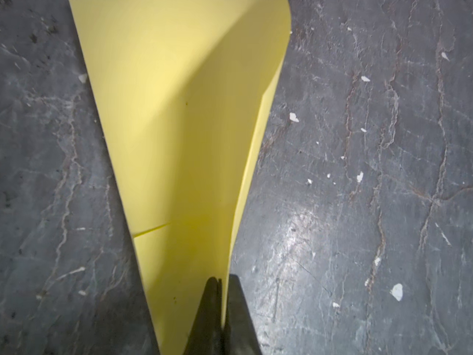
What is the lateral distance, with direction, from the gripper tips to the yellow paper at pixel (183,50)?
left: 17 millimetres
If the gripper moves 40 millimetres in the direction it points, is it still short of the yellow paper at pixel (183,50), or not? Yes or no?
yes
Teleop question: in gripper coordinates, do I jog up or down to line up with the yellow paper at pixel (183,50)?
up
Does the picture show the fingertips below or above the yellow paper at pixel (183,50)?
below
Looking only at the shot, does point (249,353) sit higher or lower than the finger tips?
lower
